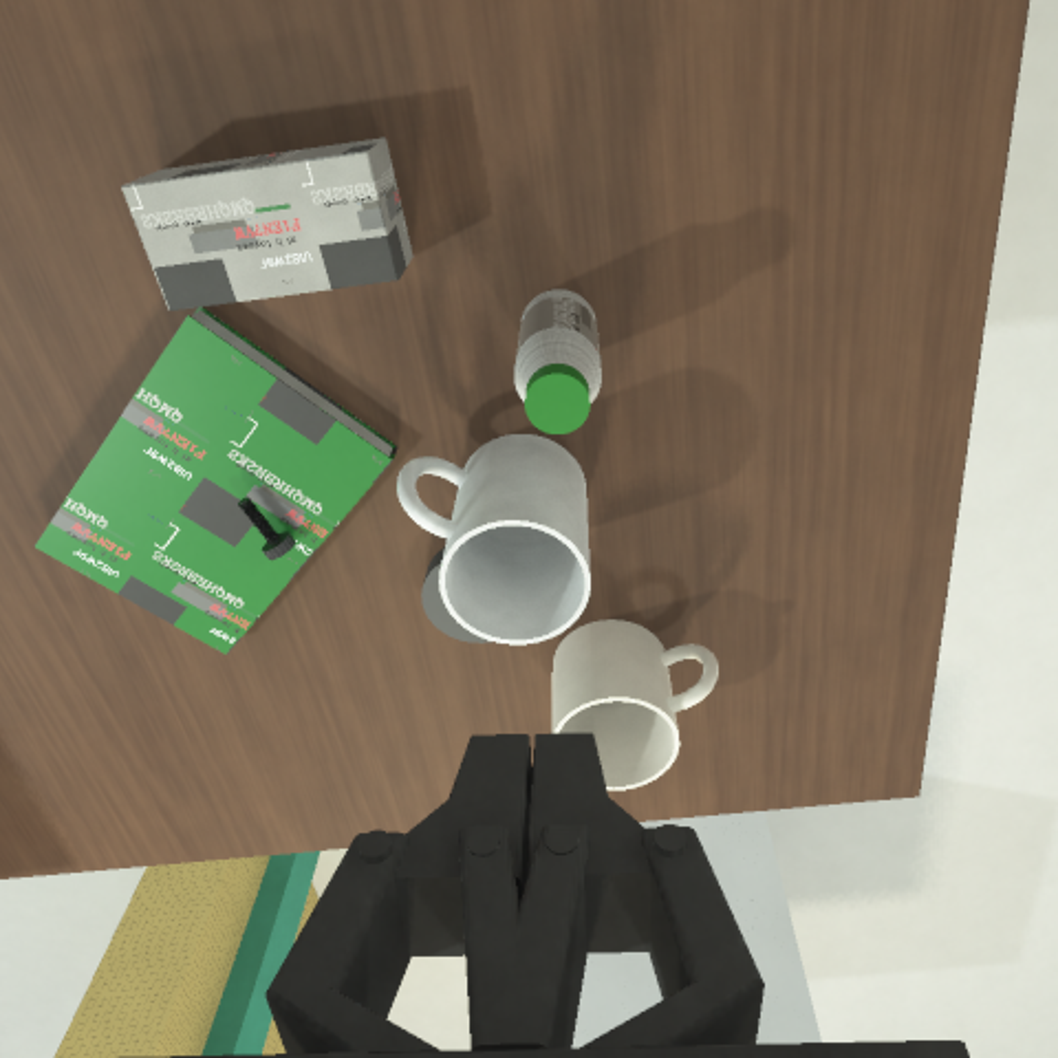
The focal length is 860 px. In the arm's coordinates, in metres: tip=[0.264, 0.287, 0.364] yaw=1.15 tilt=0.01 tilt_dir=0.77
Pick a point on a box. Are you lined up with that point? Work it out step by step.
Box: pixel (272, 223)
Where the gripper would land: (555, 246)
Gap right in the picture: about -0.133 m
Gap up in the picture: about 0.024 m
Picture right, in the arm's axes = (cos(yaw), sin(yaw)) = (cos(1.15), sin(1.15)) = (0.408, 0.913)
Picture up, in the arm's axes = (-sin(yaw), cos(yaw)) = (-0.913, 0.408)
Move = gap right * picture right + gap up * picture up = -0.133 * (0.408, 0.913) + 0.024 * (-0.913, 0.408) = (-0.076, -0.112) m
New position = tip + move = (0.264, 0.287) + (-0.076, -0.112) = (0.188, 0.175) m
Length of the move = sqrt((-0.076)^2 + (-0.112)^2) = 0.135 m
Lined up (within 0.02 m)? 0.135 >= 0.02, so no
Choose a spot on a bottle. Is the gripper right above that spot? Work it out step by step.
Bottle: pixel (558, 360)
Where the gripper would land: (555, 246)
Gap right in the picture: about 0.001 m
Gap up in the picture: about -0.030 m
Picture right, in the arm's axes = (cos(yaw), sin(yaw)) = (cos(1.15), sin(1.15)) = (0.408, 0.913)
Picture up, in the arm's axes = (-sin(yaw), cos(yaw)) = (-0.913, 0.408)
Move = gap right * picture right + gap up * picture up = 0.001 * (0.408, 0.913) + (-0.030) * (-0.913, 0.408) = (0.028, -0.011) m
New position = tip + move = (0.264, 0.287) + (0.028, -0.011) = (0.292, 0.276) m
Length of the move = sqrt(0.028^2 + (-0.011)^2) = 0.030 m
Lined up (within 0.02 m)? 0.030 >= 0.02, so no
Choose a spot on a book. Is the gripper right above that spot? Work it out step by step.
Book: pixel (197, 477)
Where the gripper would land: (555, 246)
Gap right in the picture: about -0.217 m
Gap up in the picture: about -0.125 m
Picture right, in the arm's axes = (cos(yaw), sin(yaw)) = (cos(1.15), sin(1.15)) = (0.408, 0.913)
Picture up, in the arm's axes = (-sin(yaw), cos(yaw)) = (-0.913, 0.408)
Move = gap right * picture right + gap up * picture up = -0.217 * (0.408, 0.913) + (-0.125) * (-0.913, 0.408) = (0.026, -0.249) m
New position = tip + move = (0.264, 0.287) + (0.026, -0.249) = (0.290, 0.038) m
Length of the move = sqrt(0.026^2 + (-0.249)^2) = 0.250 m
Lined up (within 0.02 m)? 0.250 >= 0.02, so no
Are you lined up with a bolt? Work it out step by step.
Bolt: pixel (274, 541)
Where the gripper would land: (555, 246)
Gap right in the picture: about -0.175 m
Gap up in the picture: about -0.164 m
Picture right, in the arm's axes = (cos(yaw), sin(yaw)) = (cos(1.15), sin(1.15)) = (0.408, 0.913)
Picture up, in the arm's axes = (-sin(yaw), cos(yaw)) = (-0.913, 0.408)
Move = gap right * picture right + gap up * picture up = -0.175 * (0.408, 0.913) + (-0.164) * (-0.913, 0.408) = (0.078, -0.227) m
New position = tip + move = (0.264, 0.287) + (0.078, -0.227) = (0.342, 0.060) m
Length of the move = sqrt(0.078^2 + (-0.227)^2) = 0.240 m
Lined up (within 0.02 m)? 0.240 >= 0.02, so no
